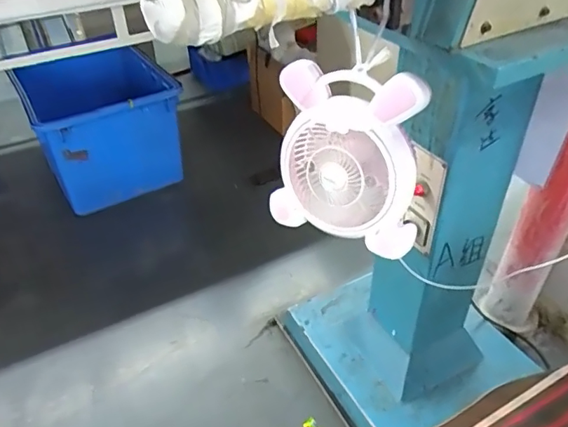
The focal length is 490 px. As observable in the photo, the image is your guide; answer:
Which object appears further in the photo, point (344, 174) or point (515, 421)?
point (344, 174)

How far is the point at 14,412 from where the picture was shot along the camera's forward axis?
1266 mm

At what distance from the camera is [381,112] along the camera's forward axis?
71.4 cm

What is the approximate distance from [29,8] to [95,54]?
23.8cm

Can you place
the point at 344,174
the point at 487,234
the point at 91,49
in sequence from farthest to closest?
the point at 91,49 > the point at 487,234 > the point at 344,174

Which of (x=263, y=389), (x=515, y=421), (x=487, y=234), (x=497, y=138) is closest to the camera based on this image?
(x=515, y=421)

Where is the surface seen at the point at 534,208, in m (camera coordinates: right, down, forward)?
(0.606, -0.010, 1.225)

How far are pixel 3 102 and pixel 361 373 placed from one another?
7.414 feet

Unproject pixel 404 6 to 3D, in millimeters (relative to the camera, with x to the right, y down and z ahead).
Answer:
(155, -266, 652)

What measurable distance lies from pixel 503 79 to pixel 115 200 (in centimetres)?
168.0

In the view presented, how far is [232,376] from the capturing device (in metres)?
1.330

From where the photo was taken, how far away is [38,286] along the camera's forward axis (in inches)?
71.61

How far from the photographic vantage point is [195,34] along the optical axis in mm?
547

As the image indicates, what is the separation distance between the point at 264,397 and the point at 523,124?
883 millimetres

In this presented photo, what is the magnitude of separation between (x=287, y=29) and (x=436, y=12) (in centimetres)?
211.3

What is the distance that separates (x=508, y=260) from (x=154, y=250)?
1223mm

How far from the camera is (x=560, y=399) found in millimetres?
578

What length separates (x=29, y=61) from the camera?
1.554m

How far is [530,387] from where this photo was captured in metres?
0.616

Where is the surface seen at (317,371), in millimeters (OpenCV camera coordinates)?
(90, 429, 1332)

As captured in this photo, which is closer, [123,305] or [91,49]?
[91,49]

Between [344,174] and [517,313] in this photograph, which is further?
[517,313]

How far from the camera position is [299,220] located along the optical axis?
0.884 meters
